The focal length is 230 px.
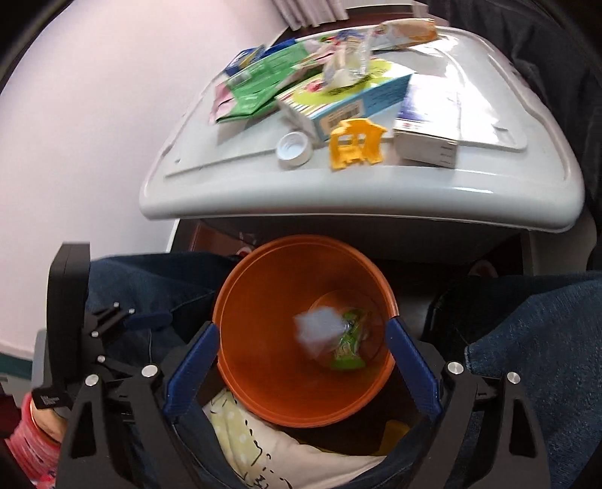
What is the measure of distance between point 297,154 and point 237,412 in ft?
1.034

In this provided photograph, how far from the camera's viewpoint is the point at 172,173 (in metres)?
0.313

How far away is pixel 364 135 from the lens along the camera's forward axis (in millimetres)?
169

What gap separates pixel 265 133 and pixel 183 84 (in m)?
0.751

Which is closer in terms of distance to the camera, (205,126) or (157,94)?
(205,126)

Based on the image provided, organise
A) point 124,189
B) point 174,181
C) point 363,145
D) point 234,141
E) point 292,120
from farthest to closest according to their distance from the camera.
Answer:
point 124,189 > point 174,181 > point 234,141 > point 292,120 > point 363,145

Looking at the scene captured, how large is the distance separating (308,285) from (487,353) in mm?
375

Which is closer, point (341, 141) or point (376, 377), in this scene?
point (341, 141)

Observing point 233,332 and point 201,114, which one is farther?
point 201,114

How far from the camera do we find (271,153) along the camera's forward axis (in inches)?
9.21

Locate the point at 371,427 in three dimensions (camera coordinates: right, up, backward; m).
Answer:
(0.149, -0.367, -0.397)

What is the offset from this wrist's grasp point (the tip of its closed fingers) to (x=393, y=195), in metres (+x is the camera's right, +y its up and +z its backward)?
(0.068, 0.087, -0.034)

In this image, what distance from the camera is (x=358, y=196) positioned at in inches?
6.91

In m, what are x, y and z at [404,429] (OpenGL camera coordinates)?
(0.194, -0.324, -0.327)

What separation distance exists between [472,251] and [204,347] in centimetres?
41.7

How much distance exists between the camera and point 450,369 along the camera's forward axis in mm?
67

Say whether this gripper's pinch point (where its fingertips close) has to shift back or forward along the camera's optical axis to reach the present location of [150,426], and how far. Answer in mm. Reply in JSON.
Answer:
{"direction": "back", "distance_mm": 88}

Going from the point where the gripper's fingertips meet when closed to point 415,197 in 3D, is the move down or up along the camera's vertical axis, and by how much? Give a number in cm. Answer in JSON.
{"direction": "up", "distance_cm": 8.5}

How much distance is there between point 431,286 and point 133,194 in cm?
84.2

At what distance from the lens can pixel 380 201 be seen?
0.170 meters

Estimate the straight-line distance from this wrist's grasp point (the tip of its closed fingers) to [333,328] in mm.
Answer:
336

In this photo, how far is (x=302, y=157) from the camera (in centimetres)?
20.4

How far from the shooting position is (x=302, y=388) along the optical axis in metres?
0.350

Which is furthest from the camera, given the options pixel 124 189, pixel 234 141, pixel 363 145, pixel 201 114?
pixel 124 189

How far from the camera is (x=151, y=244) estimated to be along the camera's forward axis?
62.1cm

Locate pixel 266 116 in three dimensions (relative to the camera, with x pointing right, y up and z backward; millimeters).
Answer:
(-50, 195, -264)
